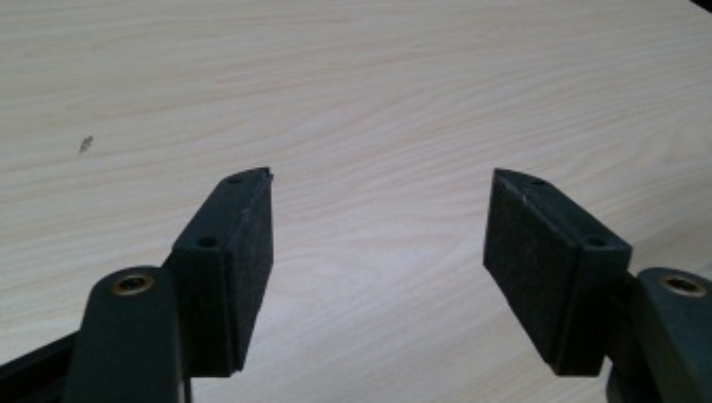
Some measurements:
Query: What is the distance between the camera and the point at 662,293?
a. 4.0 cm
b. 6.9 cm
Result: b
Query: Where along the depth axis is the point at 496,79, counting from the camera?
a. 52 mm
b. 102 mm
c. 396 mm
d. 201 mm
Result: c
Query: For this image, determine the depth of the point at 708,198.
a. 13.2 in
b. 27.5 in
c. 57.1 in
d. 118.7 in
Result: a
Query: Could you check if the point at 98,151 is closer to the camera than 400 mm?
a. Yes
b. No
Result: a
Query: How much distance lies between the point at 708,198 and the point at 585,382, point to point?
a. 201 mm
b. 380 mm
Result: a
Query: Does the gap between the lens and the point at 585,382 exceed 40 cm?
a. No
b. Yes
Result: a
